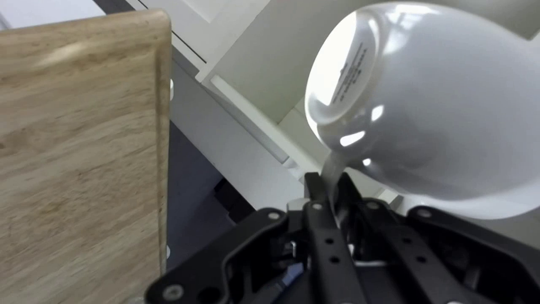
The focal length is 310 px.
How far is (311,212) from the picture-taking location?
12.3cm

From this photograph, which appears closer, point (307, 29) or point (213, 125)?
point (307, 29)

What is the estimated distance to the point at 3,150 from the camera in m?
0.180

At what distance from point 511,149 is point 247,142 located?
0.650 metres

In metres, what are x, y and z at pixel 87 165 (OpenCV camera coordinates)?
(-0.139, 0.009, 0.234)

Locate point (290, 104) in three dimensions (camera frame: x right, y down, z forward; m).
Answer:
(0.039, -0.100, 0.626)

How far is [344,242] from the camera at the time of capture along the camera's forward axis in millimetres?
96

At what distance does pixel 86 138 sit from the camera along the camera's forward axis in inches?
8.44

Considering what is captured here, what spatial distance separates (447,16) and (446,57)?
0.050 feet

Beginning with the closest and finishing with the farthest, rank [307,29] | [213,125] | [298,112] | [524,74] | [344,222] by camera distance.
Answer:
[524,74] < [344,222] < [307,29] < [298,112] < [213,125]

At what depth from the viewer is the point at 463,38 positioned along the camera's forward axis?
0.113 meters

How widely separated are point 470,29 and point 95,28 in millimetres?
183

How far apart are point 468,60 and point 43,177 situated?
10.06 inches

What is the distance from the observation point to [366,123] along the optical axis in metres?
0.128

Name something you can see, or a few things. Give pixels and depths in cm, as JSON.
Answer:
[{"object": "mug", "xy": [434, 114], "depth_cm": 11.9}, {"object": "counter", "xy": [84, 147], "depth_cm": 22.0}]

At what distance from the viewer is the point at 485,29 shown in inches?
4.42

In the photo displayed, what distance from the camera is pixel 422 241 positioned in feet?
0.315

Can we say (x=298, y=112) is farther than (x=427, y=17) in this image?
Yes
